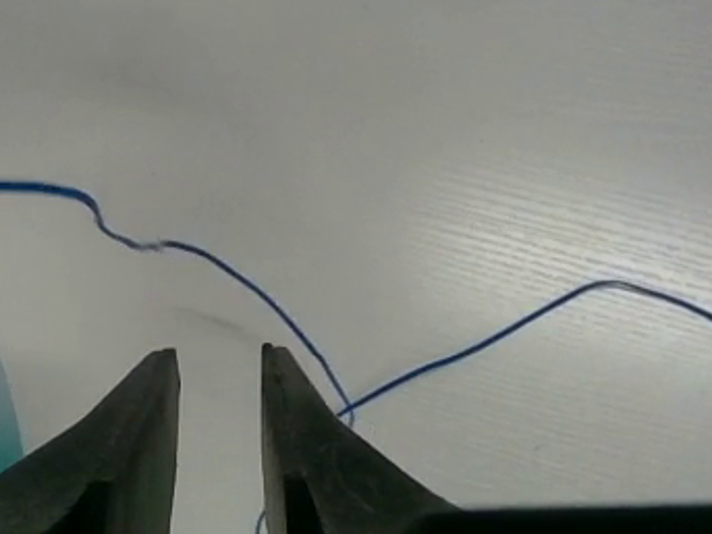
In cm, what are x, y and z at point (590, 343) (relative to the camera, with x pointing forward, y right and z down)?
(36.3, 9.8, 3.3)

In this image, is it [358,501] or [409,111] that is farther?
[409,111]

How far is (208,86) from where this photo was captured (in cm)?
39.5

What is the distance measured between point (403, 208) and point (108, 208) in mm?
140

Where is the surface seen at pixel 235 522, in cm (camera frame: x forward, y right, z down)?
(35.4, -5.3, 11.1)

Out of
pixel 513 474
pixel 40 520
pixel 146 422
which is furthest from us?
pixel 513 474

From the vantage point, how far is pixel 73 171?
0.390 m

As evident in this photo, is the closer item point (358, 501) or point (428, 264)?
point (358, 501)

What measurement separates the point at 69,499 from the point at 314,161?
31.6cm

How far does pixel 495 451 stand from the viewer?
1.167 feet

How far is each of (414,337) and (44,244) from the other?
7.14 inches

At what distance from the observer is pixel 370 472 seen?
90 mm

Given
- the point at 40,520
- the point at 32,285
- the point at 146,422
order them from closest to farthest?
the point at 40,520 → the point at 146,422 → the point at 32,285

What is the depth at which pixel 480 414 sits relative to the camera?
0.359m

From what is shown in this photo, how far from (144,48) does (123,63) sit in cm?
1.3

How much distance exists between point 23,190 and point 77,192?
2.9 cm

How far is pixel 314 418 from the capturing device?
10.7 cm

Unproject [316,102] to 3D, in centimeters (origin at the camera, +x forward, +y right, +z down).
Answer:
(39.1, -1.9, -7.8)

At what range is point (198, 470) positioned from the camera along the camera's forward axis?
359mm

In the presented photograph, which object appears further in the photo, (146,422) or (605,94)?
(605,94)

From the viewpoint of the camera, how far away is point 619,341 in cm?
36.2

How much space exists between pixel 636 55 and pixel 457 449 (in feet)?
0.638

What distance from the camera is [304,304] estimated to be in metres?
0.372
